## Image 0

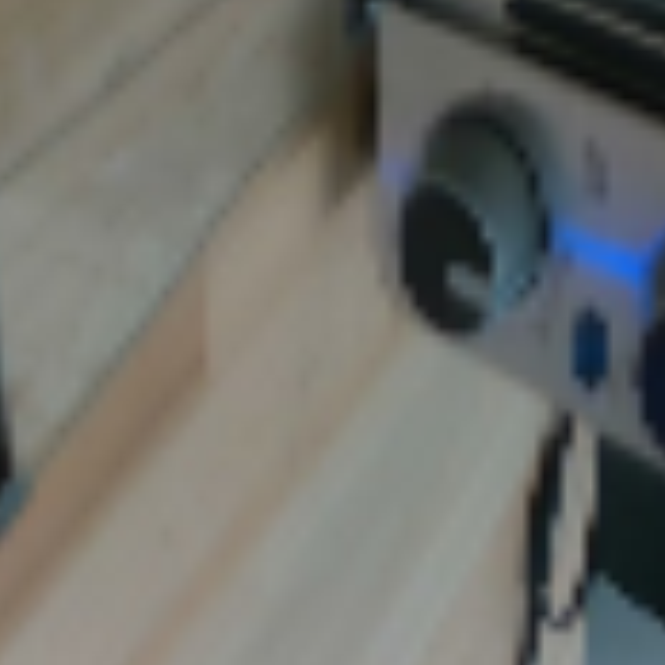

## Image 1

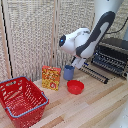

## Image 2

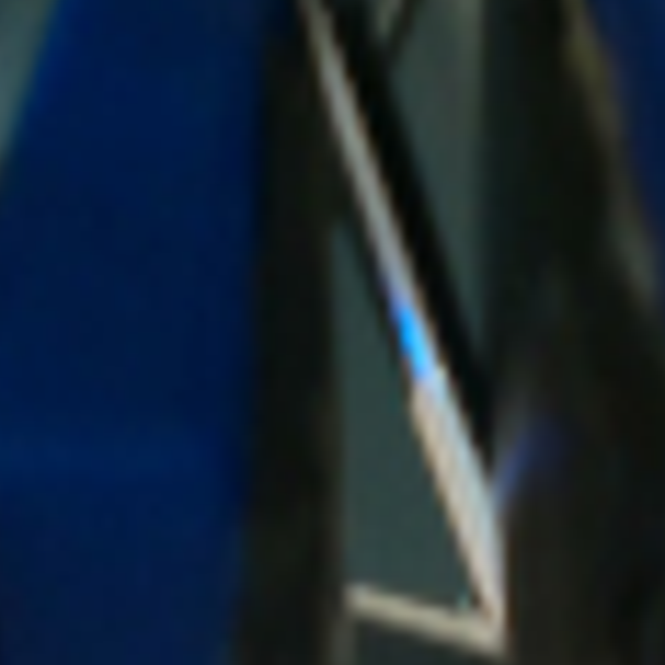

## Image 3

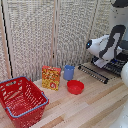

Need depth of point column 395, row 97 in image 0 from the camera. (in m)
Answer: ~0.377 m
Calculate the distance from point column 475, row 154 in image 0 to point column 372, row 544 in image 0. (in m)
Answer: ~0.172 m
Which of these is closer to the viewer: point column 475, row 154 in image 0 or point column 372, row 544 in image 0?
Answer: point column 475, row 154 in image 0
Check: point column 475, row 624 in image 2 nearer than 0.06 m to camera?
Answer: no
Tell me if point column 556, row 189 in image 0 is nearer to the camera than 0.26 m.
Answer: no
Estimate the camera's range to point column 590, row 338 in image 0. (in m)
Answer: ~0.366 m
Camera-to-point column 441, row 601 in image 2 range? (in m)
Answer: ~0.136 m
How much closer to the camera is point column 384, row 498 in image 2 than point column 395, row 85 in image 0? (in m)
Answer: 0.235 m
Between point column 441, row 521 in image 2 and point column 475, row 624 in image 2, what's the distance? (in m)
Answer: ~0.008 m
